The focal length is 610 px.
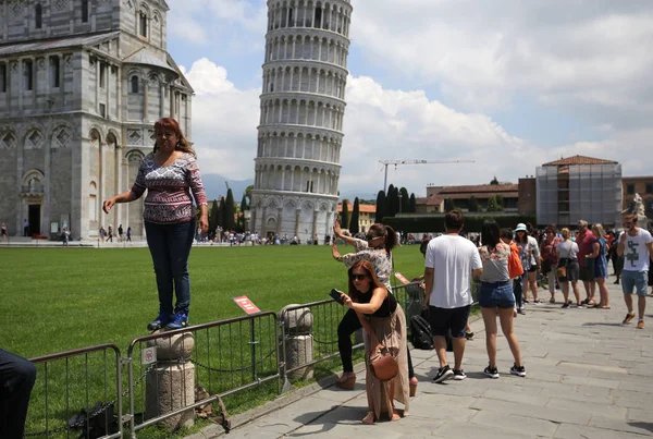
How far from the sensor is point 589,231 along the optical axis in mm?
15195

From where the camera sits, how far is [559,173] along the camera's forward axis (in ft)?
184

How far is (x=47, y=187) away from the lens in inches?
1938

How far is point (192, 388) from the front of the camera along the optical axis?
5.64 meters

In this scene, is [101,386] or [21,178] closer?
[101,386]

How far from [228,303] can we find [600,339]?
760 centimetres

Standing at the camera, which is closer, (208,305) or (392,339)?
(392,339)

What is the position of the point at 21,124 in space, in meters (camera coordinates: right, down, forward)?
(-25.23, -7.83, 50.09)

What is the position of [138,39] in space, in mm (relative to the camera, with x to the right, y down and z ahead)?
(-16951, -16214, 54719)

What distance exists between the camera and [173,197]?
5.65 metres

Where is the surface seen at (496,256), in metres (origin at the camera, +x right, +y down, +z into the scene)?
(2.24, 0.49, 7.95)

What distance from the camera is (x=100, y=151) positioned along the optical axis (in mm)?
50000

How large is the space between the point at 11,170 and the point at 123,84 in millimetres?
11719

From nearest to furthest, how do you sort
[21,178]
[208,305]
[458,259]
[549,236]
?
1. [458,259]
2. [208,305]
3. [549,236]
4. [21,178]

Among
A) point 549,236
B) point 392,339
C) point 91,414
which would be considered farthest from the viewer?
point 549,236

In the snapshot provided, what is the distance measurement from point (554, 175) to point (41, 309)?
169 feet

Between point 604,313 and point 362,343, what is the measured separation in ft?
24.9

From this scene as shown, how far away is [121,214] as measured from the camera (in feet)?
171

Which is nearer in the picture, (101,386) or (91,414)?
(91,414)

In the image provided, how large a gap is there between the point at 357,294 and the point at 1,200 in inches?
2071

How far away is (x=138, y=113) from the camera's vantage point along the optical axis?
52.4 metres

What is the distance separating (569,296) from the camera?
1781 centimetres

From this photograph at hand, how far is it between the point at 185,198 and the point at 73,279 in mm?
13962
